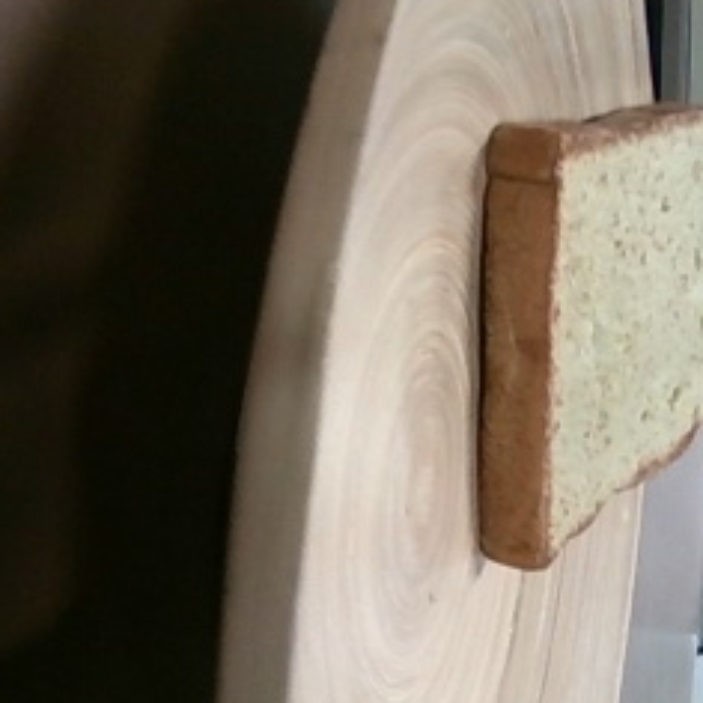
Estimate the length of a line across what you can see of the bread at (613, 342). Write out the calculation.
True span: about 10.3 cm
Edge pixels: (609, 501), (620, 111)
Apparent span = sqrt((620 - 609)^2 + (501 - 111)^2) = 390 px
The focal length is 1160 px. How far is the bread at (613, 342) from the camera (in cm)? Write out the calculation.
Depth = focal length * true span / apparent span = 1160 * 10.3 / 390 = 30.6 cm
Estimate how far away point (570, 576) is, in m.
0.35
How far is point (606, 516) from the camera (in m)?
0.38
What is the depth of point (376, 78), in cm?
13.9
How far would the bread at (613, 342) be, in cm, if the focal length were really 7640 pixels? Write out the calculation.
Depth = focal length * true span / apparent span = 7640 * 10.3 / 390 = 201.8 cm
